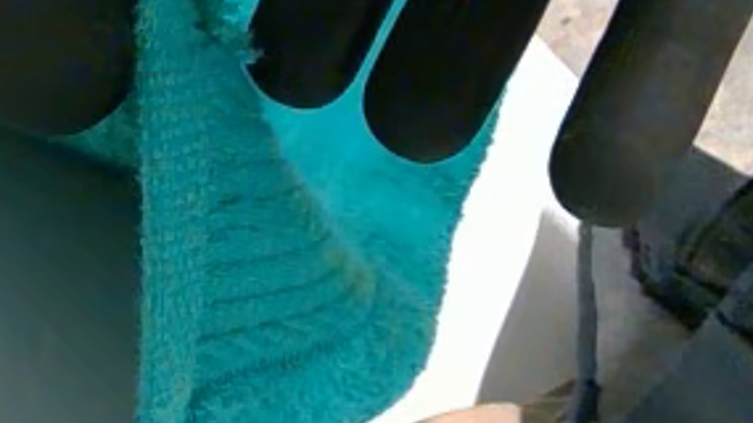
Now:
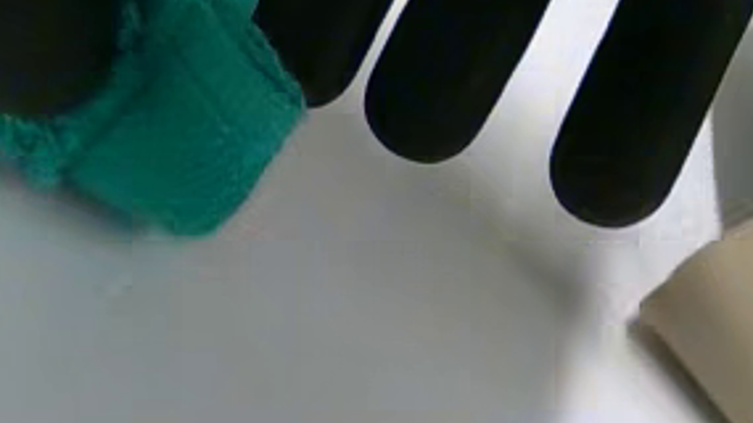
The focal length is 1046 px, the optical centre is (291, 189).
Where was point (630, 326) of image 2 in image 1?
out of view
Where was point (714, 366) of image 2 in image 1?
out of view
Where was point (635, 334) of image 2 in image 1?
out of view
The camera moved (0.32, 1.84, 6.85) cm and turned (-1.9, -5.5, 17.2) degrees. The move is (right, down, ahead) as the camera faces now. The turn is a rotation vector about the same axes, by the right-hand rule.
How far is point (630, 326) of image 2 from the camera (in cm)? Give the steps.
Match in image 1: out of view, so can't triangulate
Depth: about 16.1 cm
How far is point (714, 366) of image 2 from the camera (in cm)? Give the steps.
Match in image 1: out of view, so can't triangulate
Depth: about 14.8 cm
